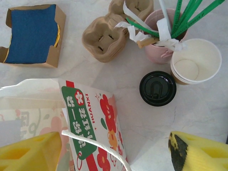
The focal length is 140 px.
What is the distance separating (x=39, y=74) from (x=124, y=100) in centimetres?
32.3

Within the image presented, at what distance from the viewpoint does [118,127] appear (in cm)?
36.1

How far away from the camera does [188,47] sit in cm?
30.2

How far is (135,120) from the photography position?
396 millimetres

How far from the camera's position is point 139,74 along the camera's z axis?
0.415m

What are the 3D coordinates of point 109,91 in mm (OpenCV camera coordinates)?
(-7, 18, 428)

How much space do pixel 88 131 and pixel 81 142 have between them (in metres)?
0.026

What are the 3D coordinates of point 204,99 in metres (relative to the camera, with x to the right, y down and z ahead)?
(0.240, 0.035, 0.362)

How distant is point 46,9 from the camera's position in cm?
48.1

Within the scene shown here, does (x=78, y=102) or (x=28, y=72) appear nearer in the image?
(x=78, y=102)

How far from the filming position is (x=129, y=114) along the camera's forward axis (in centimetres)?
40.3

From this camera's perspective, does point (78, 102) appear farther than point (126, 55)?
No

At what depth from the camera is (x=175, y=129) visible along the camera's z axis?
1.207 feet

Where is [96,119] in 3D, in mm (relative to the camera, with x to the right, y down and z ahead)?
(-27, 56, 233)

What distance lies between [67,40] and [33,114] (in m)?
0.320

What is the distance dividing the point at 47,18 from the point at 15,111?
376mm

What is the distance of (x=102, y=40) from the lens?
1.356ft

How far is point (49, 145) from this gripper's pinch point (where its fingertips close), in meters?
0.040

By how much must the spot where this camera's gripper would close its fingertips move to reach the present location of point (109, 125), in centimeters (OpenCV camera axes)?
(-0.7, 4.8, 19.9)

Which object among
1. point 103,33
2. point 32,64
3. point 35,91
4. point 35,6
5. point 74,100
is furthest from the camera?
point 35,6

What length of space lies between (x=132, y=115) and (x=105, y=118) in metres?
0.143

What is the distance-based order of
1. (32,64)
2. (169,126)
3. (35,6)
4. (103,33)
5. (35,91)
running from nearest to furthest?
1. (35,91)
2. (169,126)
3. (103,33)
4. (32,64)
5. (35,6)

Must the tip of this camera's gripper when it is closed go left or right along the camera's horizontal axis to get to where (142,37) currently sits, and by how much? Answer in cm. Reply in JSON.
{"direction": "right", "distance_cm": 5.2}

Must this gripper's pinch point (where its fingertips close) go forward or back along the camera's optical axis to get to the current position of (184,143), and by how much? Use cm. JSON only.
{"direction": "back", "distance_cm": 2.0}

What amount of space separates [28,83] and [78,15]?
0.407m

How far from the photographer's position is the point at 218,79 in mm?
362
